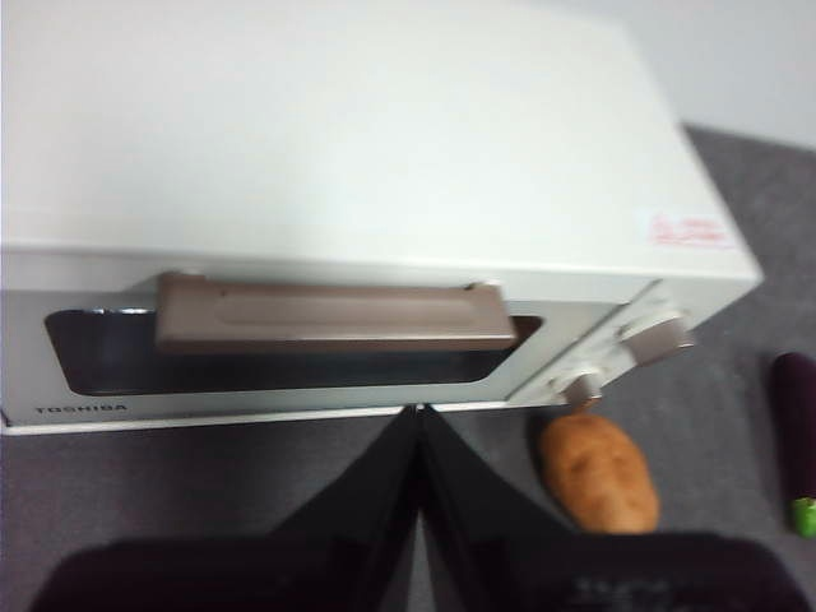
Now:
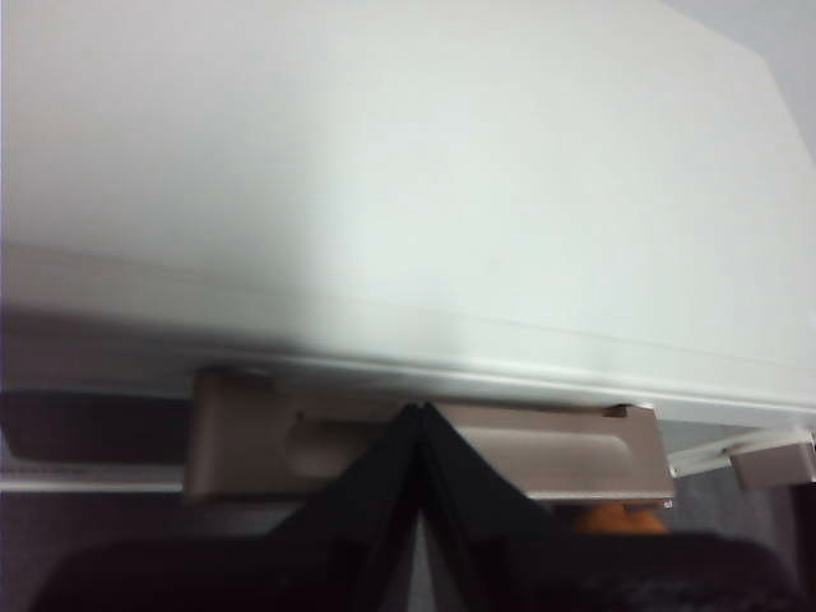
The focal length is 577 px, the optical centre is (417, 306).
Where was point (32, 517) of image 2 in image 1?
[94, 460]
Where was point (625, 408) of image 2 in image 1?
[475, 285]
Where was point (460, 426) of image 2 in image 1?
[341, 298]
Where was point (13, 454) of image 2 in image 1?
[69, 387]
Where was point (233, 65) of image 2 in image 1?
[168, 92]
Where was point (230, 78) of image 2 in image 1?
[166, 100]
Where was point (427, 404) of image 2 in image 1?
on the gripper
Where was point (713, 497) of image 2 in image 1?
[682, 411]
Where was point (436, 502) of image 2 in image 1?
on the gripper
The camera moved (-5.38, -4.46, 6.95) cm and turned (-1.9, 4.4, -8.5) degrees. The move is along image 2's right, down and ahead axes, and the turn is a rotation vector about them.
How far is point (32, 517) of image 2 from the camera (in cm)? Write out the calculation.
In image 1: (94, 460)
Lens distortion: small
Corrected for the turn = (94, 460) rotated by (1.9, -4.4, 8.5) degrees = (17, 392)
Parallax in y = 392 - 517 = -125 px
Pixels from centre = 392 - 306 = 86 px
Depth = (focal length * move down - pixels from centre * move ahead) / parallax = (577 * (-4.46) - 86 * 6.95) / (-125) = (-2573.42 - 597.7) / (-125) = -3171.12 / (-125) = 25.4 cm
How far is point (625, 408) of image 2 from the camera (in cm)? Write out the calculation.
In image 1: (475, 285)
Lens distortion: small
Corrected for the turn = (475, 285) rotated by (1.9, -4.4, 8.5) degrees = (435, 272)
Parallax in x = 435 - 625 = -190 px
Pixels from centre = 435 - 417 = 18 px
Depth = (focal length * move right - pixels from centre * move ahead) / parallax = (577 * (-5.38) - 18 * 6.95) / (-190) = (-3104.26 - 125.1) / (-190) = -3229.36 / (-190) = 17.0 cm
